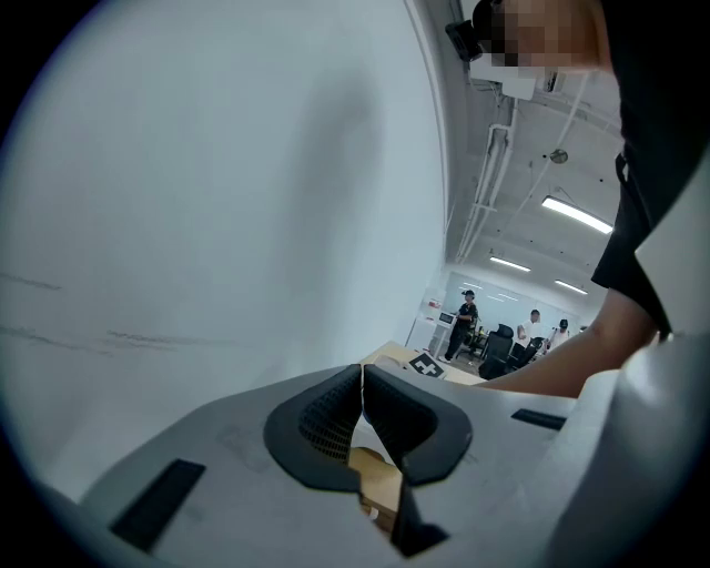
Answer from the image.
How far back from the lens is pixel <275, 340> (centimeters)?
28.1

Where along the depth axis is pixel <359, 350>, counting from the camera (centimeters)?
68.2

How far does pixel <359, 350> sit from pixel <241, 337> (centimeters)?
53.5

In terms of depth, which comes first from the camera: pixel <253, 242> or pixel <236, 145>?
pixel <236, 145>

So how much further back is pixel <346, 250> than pixel <241, 337>, then (centimeters)?
16.7

Where along the depth axis is pixel <363, 194>, counting from the camera (centimeters)?
36.8

